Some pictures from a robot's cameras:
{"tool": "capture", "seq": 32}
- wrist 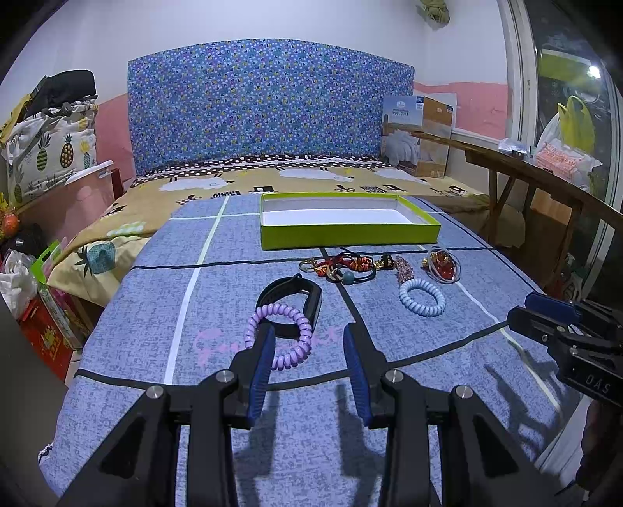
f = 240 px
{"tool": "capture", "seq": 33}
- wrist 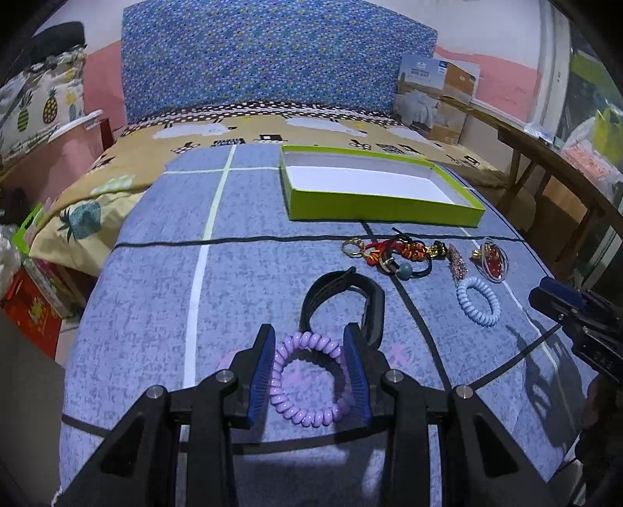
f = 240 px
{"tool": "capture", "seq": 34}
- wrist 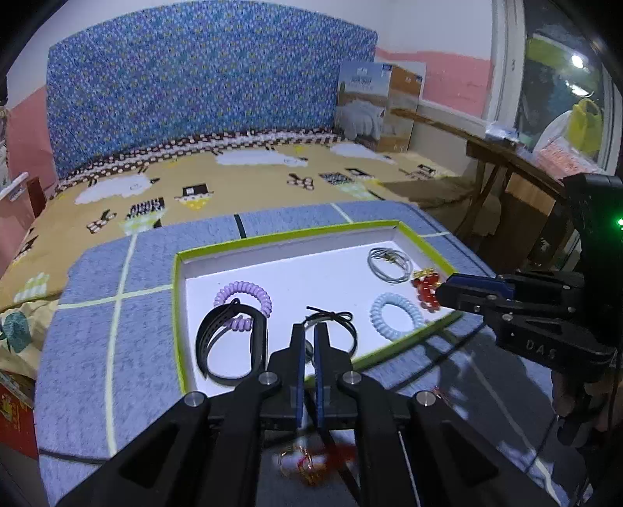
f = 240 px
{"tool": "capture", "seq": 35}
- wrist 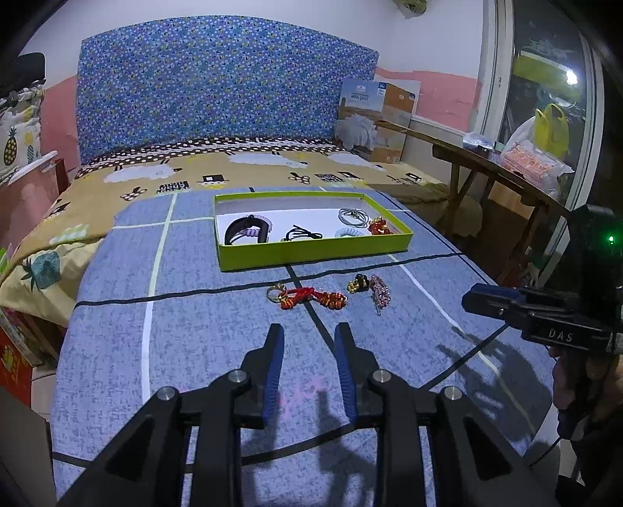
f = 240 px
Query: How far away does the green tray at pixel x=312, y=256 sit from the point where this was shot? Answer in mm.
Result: 286mm.
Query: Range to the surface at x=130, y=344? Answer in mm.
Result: 155mm.
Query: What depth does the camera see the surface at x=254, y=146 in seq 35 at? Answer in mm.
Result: 1175mm.
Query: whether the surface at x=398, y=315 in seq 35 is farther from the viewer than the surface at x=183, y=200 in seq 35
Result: No.
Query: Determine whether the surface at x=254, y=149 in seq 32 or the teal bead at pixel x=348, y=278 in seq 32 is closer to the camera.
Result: The teal bead at pixel x=348, y=278 in seq 32.
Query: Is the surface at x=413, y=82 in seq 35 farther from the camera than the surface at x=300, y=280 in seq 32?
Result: Yes.
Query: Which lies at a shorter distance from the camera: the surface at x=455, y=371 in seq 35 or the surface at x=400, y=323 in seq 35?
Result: The surface at x=455, y=371 in seq 35.
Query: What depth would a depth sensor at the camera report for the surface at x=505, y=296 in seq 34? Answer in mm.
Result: 133mm.
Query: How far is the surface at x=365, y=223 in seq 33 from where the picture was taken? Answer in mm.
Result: 244mm.
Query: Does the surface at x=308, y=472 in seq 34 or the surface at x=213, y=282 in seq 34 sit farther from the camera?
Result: The surface at x=213, y=282 in seq 34.
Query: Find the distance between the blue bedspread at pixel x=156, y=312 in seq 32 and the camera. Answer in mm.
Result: 193mm.
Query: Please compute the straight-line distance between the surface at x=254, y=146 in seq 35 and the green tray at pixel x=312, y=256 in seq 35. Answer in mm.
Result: 1143mm.
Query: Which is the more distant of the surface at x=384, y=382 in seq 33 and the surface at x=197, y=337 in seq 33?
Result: The surface at x=197, y=337 in seq 33.
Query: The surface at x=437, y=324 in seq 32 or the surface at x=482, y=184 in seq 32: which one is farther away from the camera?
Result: The surface at x=482, y=184 in seq 32.
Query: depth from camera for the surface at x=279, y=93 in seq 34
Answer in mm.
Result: 1053mm.
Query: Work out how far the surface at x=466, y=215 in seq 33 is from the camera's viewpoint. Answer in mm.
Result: 265mm.
